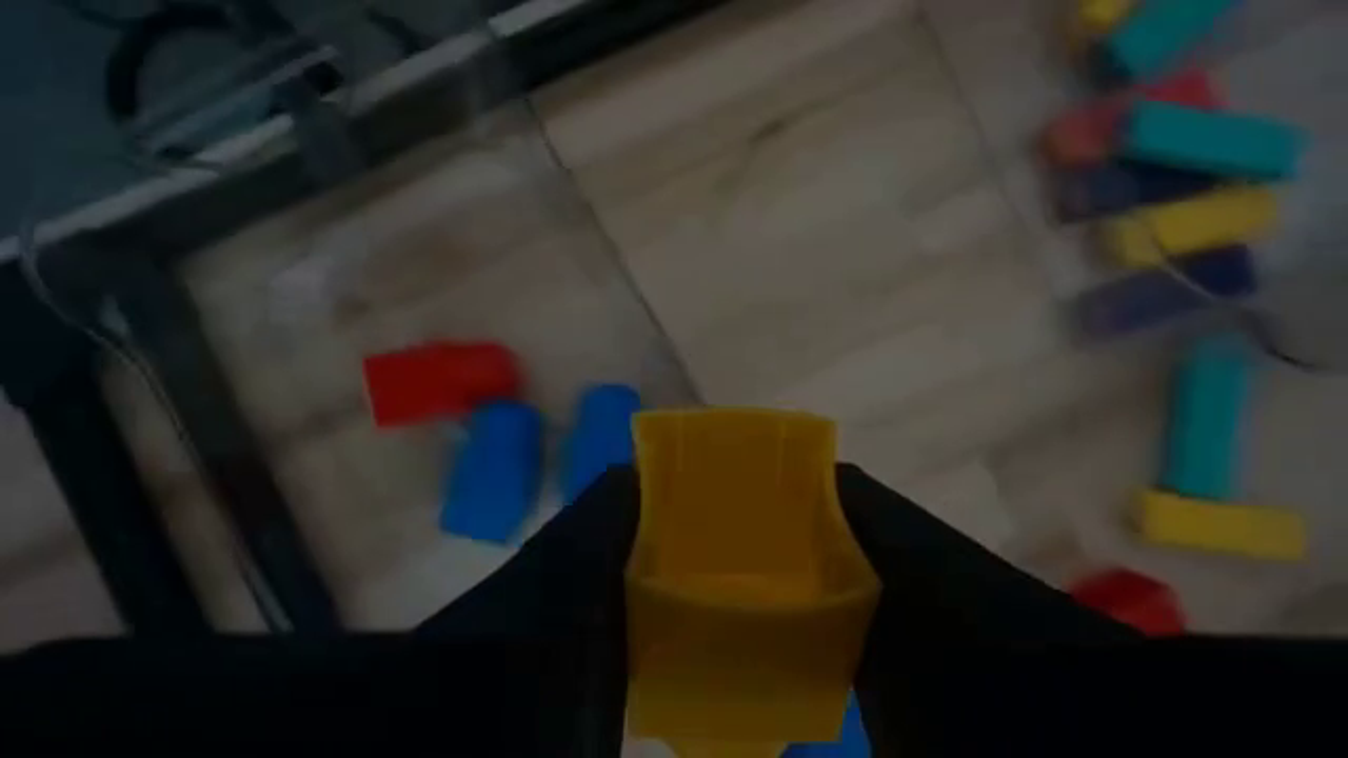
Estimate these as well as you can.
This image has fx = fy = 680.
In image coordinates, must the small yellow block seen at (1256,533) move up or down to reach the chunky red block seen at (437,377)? up
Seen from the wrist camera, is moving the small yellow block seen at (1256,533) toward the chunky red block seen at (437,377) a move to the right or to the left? left
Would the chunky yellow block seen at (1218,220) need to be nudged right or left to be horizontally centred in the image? left
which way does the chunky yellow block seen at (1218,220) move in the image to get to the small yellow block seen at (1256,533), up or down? down
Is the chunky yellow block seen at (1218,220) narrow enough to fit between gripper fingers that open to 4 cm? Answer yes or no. yes
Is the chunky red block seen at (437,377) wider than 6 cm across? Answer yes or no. no
